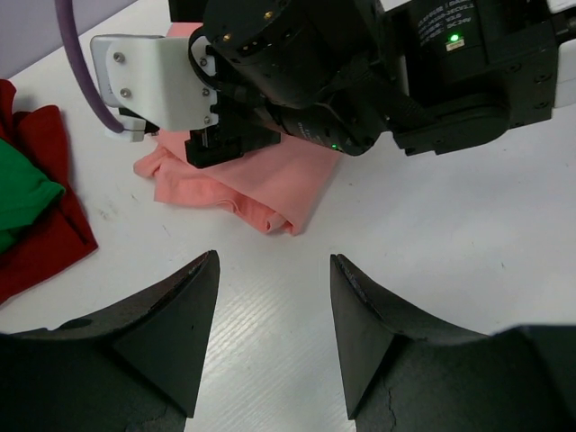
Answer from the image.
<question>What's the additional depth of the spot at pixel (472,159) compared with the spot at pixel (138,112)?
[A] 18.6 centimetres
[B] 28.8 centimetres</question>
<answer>A</answer>
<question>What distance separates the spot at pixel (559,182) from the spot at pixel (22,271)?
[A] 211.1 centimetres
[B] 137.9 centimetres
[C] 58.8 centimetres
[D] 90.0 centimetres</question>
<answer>C</answer>
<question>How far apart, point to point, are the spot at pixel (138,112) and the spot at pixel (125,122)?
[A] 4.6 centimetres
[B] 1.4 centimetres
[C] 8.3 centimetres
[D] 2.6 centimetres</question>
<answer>B</answer>
